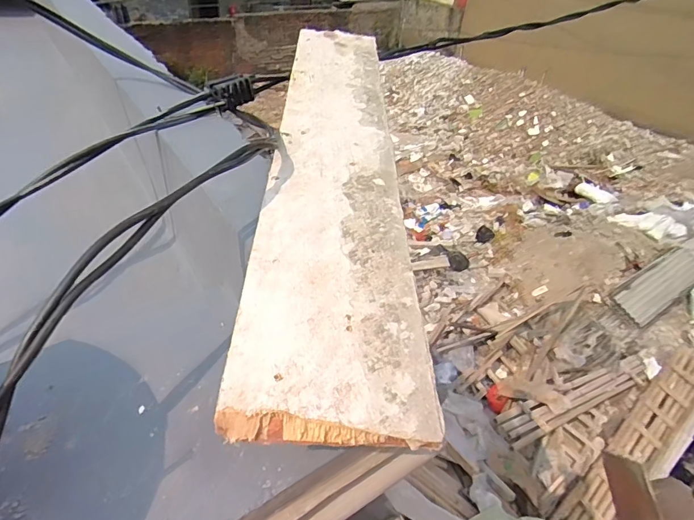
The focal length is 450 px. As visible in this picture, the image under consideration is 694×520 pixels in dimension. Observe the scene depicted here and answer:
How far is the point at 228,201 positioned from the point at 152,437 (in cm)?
22.3

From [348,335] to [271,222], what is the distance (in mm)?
139

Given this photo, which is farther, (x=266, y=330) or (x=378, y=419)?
(x=266, y=330)

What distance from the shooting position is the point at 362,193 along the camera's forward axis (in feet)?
1.519

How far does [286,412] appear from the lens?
277 mm

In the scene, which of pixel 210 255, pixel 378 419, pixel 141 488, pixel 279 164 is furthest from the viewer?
pixel 210 255

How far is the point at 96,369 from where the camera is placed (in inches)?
15.44

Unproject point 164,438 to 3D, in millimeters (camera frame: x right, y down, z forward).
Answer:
(-140, 137, 346)

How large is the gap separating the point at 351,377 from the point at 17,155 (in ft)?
3.091

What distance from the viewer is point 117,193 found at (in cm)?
75.0

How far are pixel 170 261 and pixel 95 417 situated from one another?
12.13 inches

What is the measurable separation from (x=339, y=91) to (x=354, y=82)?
0.139ft

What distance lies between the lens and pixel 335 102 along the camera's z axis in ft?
2.006

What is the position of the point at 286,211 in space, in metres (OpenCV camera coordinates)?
(-0.057, -0.046, 0.423)

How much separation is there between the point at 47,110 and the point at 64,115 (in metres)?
0.040

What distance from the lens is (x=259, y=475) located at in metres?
0.325

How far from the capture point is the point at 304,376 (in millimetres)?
297

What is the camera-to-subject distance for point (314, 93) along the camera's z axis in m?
0.619

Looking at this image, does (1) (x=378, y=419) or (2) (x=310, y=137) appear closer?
(1) (x=378, y=419)

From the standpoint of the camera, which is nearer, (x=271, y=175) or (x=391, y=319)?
(x=391, y=319)

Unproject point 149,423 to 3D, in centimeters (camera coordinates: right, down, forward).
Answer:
(-15.5, 12.9, 35.6)

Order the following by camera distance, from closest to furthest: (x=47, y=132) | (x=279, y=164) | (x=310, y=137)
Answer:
(x=279, y=164) → (x=310, y=137) → (x=47, y=132)

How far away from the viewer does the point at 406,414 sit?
0.932 feet
